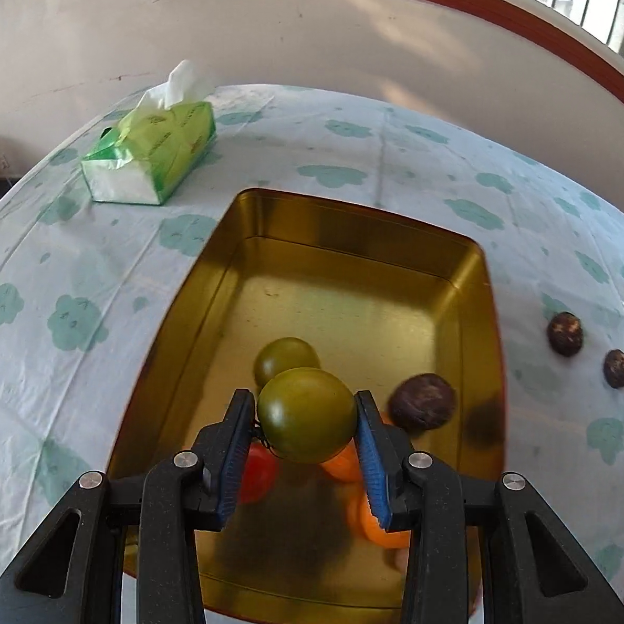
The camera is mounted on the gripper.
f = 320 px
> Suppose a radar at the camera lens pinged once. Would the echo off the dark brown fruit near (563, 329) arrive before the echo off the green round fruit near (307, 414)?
no
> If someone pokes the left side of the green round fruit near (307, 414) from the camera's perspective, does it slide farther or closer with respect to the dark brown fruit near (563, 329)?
closer
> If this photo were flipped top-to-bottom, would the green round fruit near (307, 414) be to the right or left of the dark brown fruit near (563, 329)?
left
